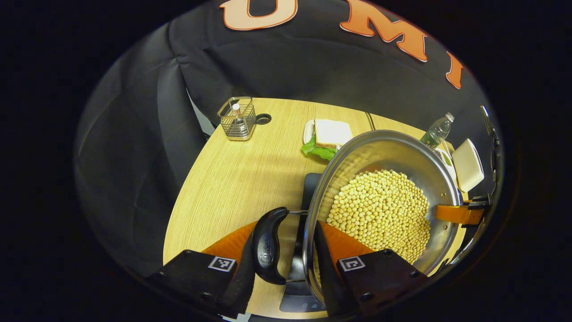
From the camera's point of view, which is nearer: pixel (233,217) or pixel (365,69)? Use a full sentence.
Pixel (233,217) and pixel (365,69) differ in depth, and the closer of them is pixel (233,217).
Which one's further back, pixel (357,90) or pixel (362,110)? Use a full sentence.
Comparing pixel (362,110) and pixel (357,90), the more distant object is pixel (362,110).
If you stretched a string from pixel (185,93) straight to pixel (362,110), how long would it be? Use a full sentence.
The distance separating pixel (185,93) and pixel (362,110) is roughly 84.3 cm.
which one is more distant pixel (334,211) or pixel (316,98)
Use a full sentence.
Looking at pixel (334,211) and pixel (316,98), the one further back is pixel (316,98).
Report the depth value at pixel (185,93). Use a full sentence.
The camera depth at pixel (185,93) is 51.6 cm.
